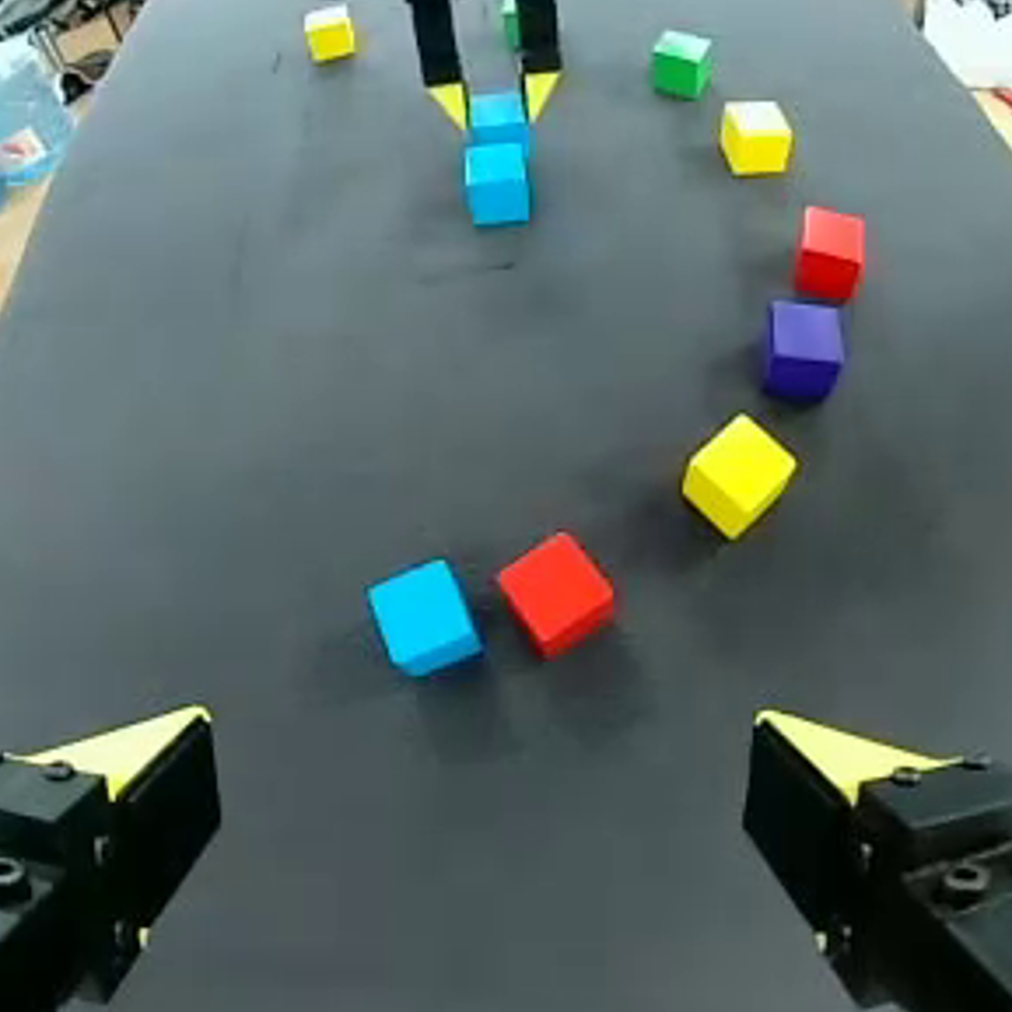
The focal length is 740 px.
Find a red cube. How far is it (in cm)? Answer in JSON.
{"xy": [558, 593], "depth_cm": 25.1}
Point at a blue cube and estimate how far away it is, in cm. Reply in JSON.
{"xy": [425, 621], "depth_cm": 25.3}
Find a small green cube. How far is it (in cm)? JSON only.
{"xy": [681, 54], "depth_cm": 38.7}
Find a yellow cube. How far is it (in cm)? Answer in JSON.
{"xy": [737, 474], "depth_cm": 26.1}
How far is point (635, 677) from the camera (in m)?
0.261
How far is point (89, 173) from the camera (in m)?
0.470
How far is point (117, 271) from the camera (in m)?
0.408
